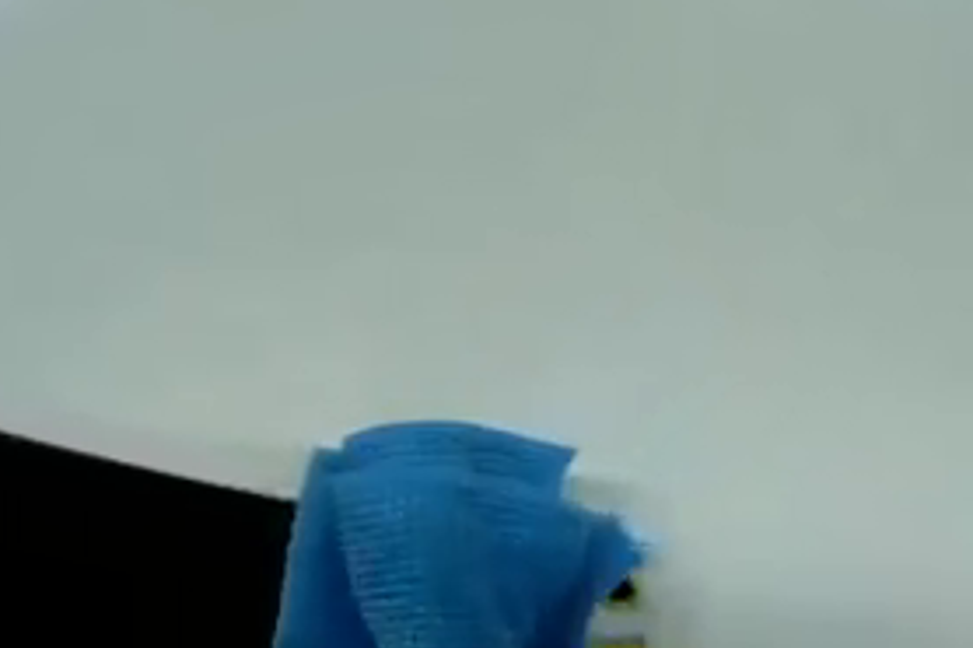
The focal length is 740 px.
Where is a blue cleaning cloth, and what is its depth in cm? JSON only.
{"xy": [449, 565], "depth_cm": 10.3}
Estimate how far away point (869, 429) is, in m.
0.124
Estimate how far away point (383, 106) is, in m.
0.177
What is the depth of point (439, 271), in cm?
15.9
